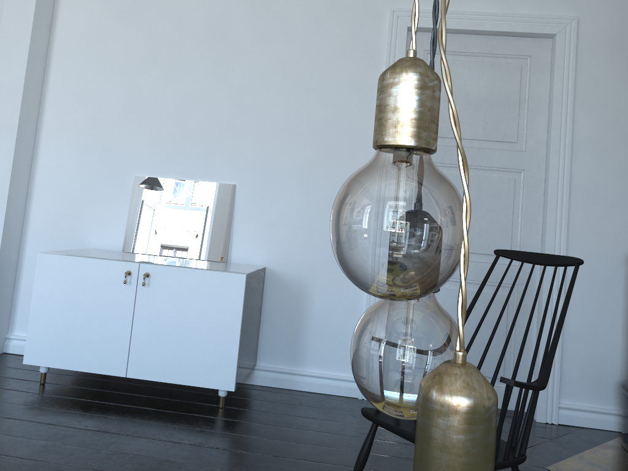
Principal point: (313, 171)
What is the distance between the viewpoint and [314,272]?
135 inches

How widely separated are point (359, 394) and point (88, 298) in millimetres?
1684

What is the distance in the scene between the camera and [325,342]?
3.37 meters

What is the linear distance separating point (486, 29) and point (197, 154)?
6.66 ft

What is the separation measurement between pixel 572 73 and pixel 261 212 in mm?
2133

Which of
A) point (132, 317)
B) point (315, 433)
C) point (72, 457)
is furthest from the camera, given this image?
point (132, 317)

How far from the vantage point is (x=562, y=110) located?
334 cm

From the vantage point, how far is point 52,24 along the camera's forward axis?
3.79 meters

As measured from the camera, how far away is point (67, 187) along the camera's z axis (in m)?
3.65

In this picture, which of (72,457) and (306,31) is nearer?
(72,457)

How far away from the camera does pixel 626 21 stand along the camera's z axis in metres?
3.37

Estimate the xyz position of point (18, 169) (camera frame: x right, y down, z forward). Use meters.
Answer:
(-1.95, -0.01, 3.56)

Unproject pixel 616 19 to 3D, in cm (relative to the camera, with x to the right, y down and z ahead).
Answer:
(189, -95, 338)

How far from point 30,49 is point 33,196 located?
981 millimetres

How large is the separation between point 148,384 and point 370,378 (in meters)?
3.24

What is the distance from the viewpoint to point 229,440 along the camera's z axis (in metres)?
2.52

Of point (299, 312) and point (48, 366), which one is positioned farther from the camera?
point (299, 312)

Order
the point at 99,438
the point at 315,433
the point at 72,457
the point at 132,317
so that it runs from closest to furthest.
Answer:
the point at 72,457 < the point at 99,438 < the point at 315,433 < the point at 132,317

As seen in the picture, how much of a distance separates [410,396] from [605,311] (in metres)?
3.42

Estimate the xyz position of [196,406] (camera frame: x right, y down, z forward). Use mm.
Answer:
(-631, 1268, 2903)

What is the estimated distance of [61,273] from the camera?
3011 mm

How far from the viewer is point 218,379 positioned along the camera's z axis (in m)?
2.86
